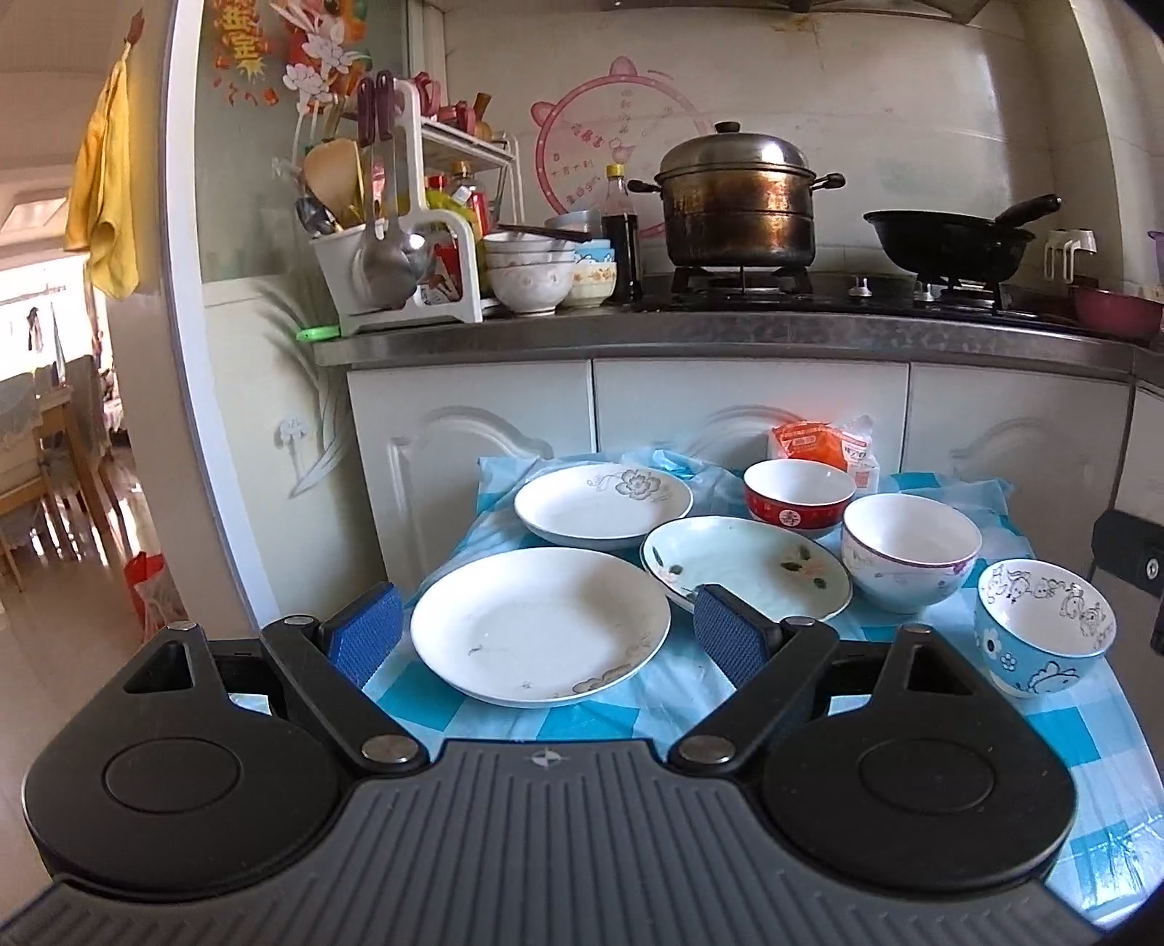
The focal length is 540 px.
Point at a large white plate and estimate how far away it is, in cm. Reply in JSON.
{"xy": [540, 626], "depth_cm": 35.9}
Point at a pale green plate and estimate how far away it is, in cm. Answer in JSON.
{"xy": [746, 562], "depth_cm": 41.8}
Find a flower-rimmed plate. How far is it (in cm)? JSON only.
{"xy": [604, 504], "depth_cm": 53.3}
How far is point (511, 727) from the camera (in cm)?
27.4
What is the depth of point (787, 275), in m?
0.692
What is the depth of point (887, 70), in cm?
70.4
